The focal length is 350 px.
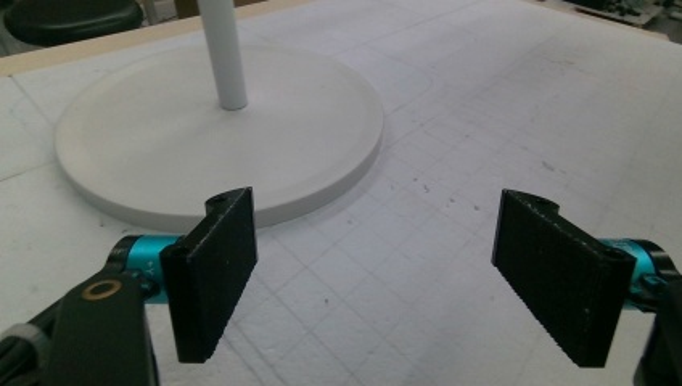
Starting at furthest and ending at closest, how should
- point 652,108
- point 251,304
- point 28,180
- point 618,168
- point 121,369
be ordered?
1. point 652,108
2. point 618,168
3. point 28,180
4. point 251,304
5. point 121,369

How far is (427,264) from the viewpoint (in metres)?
0.171

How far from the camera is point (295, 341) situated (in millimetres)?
140

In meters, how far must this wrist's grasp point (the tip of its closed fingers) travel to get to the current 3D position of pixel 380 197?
0.089

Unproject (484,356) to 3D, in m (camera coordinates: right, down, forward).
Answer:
(0.058, 0.066, 0.140)

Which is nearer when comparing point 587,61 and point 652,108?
point 652,108

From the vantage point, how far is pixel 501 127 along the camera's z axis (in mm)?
264

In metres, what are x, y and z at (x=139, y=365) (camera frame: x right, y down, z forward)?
(-0.027, 0.023, 0.046)

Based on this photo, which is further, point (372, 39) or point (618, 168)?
point (372, 39)

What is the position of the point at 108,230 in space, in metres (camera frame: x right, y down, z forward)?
(-0.116, 0.019, 0.172)

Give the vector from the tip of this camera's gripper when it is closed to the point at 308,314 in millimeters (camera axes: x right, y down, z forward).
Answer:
(-24, 44, 35)

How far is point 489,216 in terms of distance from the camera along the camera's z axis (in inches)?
7.76

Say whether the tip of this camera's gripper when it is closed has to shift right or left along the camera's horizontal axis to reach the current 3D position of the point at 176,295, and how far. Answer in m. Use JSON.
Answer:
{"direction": "left", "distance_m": 0.043}

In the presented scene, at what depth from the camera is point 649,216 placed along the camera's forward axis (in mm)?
206

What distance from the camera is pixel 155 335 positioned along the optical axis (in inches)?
5.11

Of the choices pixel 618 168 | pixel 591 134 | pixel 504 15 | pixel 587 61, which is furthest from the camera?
pixel 504 15

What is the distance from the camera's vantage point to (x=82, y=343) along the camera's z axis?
50 millimetres

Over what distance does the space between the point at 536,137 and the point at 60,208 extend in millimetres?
305

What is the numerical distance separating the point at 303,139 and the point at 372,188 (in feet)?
0.178

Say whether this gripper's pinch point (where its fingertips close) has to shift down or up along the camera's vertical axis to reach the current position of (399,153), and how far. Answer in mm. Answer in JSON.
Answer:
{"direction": "up", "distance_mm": 34}

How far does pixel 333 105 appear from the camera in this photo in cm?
24.9

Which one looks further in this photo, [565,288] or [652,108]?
[652,108]

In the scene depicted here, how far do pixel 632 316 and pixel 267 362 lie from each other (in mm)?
162

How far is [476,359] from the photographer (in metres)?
0.139

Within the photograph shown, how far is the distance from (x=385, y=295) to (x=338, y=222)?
0.047m

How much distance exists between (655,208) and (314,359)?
223mm

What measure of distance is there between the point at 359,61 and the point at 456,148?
0.143 metres
